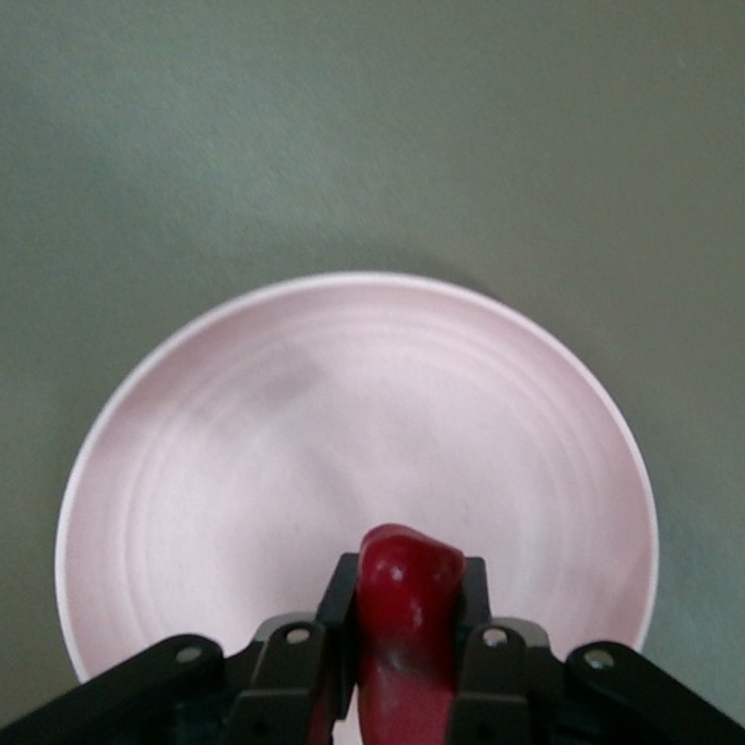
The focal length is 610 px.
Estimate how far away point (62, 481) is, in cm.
21.4
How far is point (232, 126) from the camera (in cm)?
20.6
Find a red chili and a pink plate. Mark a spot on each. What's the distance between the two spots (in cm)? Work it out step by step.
Red chili: pixel (410, 574), depth ≈ 12.9 cm
Pink plate: pixel (326, 408), depth ≈ 21.4 cm
Offset in the image plane ≈ 4.7 cm
Depth offset = 21.4 − 12.9 = 8.5 cm
Distance = √(offset in the image plane² + depth offset²) = √(4.7² + 8.5²) = 9.7 cm
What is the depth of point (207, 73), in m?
0.20
